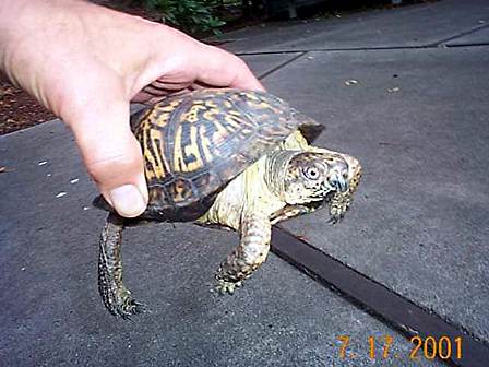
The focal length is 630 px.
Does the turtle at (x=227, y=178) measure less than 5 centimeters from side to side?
No
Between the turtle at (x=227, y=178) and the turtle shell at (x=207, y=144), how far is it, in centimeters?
2.1
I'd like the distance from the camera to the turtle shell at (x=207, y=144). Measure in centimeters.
32.8
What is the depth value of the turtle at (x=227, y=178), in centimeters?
32.1
